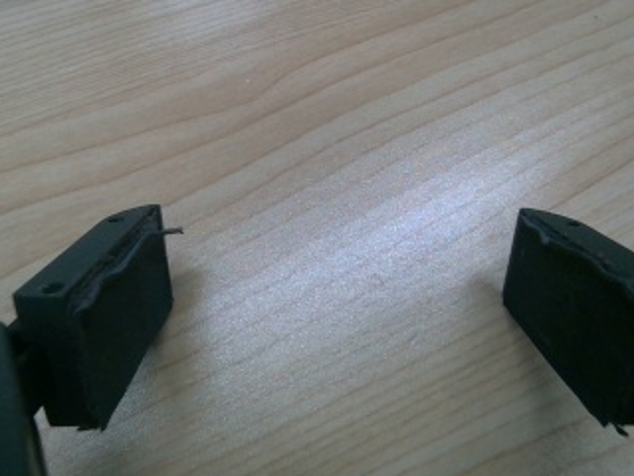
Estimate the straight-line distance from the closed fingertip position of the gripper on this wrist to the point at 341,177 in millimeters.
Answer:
23

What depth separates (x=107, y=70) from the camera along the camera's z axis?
0.423 ft

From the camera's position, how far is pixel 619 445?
9.0cm

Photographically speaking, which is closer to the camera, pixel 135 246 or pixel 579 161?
pixel 135 246

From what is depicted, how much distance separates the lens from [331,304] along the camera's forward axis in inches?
3.96

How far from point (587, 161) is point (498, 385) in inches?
2.75

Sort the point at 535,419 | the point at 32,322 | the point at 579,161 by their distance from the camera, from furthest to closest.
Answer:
the point at 579,161 > the point at 535,419 > the point at 32,322

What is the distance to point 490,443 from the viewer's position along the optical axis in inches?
3.51

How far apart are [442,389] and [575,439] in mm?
29

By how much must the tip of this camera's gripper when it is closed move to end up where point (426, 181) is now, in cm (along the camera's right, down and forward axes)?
(2.1, -2.2, 0.3)

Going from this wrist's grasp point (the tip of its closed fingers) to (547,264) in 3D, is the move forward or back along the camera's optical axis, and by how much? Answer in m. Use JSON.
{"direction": "back", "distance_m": 0.033}

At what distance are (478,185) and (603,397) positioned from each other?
0.201ft

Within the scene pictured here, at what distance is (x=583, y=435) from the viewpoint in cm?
9.0

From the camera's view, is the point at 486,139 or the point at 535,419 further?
the point at 486,139

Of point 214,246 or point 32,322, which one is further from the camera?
point 214,246

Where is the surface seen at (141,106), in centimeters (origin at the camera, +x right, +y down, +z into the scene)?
(-5.1, -3.8, 12.4)

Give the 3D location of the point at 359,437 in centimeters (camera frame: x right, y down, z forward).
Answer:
(0.9, 4.1, 8.9)

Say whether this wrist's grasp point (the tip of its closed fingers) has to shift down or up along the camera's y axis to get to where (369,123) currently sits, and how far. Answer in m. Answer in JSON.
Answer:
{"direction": "up", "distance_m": 0.039}

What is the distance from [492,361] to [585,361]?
2.5cm

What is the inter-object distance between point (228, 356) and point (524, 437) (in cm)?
6.5

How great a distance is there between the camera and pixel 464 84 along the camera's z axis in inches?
5.17

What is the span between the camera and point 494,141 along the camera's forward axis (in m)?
0.122

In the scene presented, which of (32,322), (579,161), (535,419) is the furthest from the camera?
(579,161)

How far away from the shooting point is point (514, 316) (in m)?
0.099

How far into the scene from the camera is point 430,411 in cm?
9.1

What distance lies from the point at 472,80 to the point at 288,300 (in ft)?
0.293

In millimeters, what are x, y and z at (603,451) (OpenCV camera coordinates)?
(59, 44, 89)
